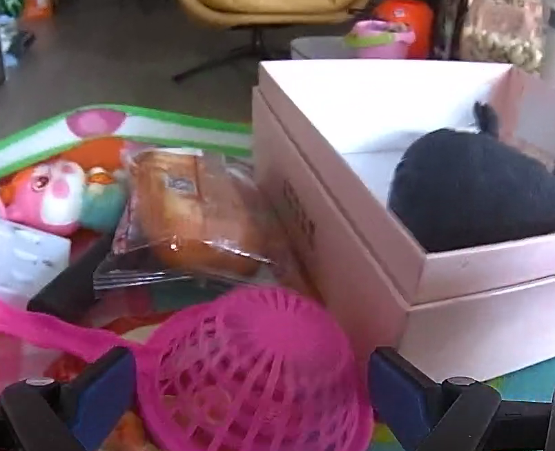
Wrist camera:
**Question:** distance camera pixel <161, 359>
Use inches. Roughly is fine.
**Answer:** 6 in.

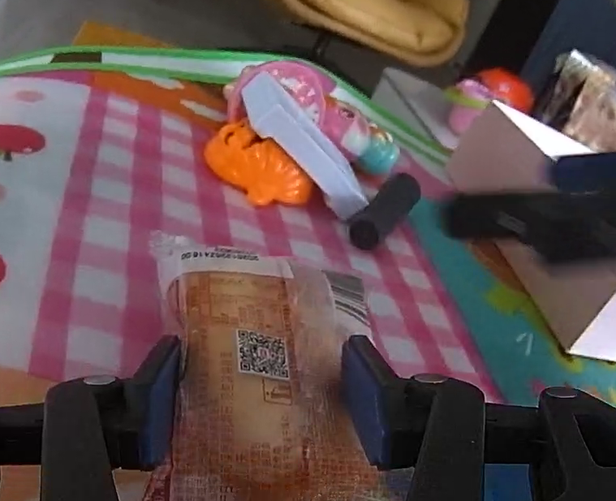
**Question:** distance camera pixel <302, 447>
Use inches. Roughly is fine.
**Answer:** 5 in.

